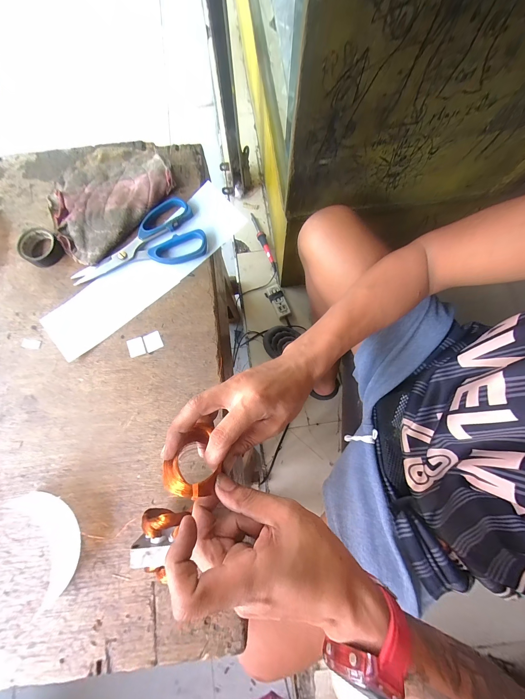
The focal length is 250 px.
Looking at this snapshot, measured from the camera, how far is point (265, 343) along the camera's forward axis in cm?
77.4

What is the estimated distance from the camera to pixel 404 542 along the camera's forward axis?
358 mm

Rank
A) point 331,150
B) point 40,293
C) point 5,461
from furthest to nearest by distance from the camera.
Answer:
1. point 331,150
2. point 40,293
3. point 5,461

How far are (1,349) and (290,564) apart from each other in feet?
1.316

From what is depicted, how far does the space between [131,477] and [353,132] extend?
538 millimetres

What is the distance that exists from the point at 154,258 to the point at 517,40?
0.482m

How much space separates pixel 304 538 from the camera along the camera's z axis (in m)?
0.183

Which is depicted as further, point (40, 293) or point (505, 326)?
point (40, 293)

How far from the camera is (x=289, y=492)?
0.722m

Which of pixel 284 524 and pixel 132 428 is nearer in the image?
pixel 284 524

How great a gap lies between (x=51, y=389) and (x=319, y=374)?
32.0 centimetres

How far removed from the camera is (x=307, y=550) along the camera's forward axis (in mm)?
178

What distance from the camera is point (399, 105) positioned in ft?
1.066

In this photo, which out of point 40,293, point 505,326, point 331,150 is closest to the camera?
point 505,326

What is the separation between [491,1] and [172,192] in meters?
0.384

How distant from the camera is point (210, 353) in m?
0.309

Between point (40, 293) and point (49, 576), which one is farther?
point (40, 293)

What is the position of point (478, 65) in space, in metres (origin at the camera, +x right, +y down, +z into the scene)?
(0.253, -0.334, 0.293)

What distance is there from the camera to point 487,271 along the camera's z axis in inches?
10.31

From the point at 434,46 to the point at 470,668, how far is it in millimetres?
586

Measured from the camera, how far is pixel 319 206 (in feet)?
1.596

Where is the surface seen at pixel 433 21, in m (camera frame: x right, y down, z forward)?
(0.168, -0.323, 0.246)

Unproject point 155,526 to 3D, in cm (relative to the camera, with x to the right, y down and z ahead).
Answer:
(-9.5, 15.8, 22.3)
